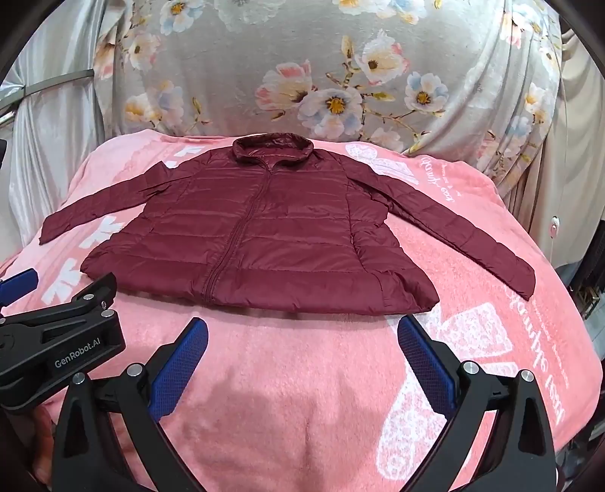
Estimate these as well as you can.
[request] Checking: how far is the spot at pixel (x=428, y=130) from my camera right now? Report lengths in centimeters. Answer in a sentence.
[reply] Its depth is about 66.3 centimeters.
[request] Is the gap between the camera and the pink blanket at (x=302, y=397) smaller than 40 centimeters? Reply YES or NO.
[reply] YES.
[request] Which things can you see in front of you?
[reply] I can see a maroon jacket, a pink blanket with white prints, floral fabric, grey curtains and black grippers with blue pads.
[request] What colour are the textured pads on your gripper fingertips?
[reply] Dark blue
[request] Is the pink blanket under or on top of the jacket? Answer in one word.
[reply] Under
